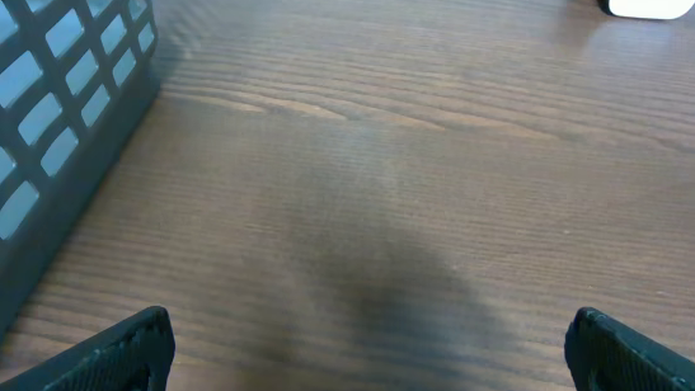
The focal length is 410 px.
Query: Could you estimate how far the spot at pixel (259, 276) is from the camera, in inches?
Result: 9.0 in.
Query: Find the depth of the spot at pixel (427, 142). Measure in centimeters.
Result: 29.4 cm.
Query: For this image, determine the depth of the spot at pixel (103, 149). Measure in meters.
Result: 0.250 m.
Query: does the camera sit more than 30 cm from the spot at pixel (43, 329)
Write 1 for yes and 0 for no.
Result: 0
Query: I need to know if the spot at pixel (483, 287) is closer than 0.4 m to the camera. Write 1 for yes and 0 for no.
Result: 1
